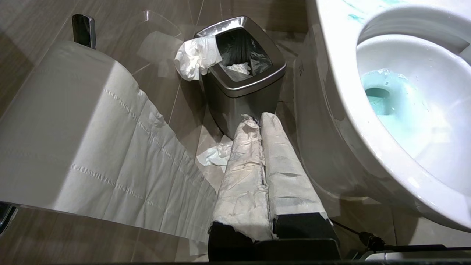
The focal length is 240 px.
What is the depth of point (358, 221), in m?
0.670
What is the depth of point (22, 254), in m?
0.212
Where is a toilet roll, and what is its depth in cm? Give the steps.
Location: (97, 163)
Edges: (96, 217), (126, 69)
Apparent span = √((126 - 96)² + (217 - 69)²) = 151 px
Actual span ≈ 10.4 cm
Distance = focal length × actual span / apparent span = 240 × 10.4 / 151 = 16.5 cm
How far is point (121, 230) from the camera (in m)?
0.366
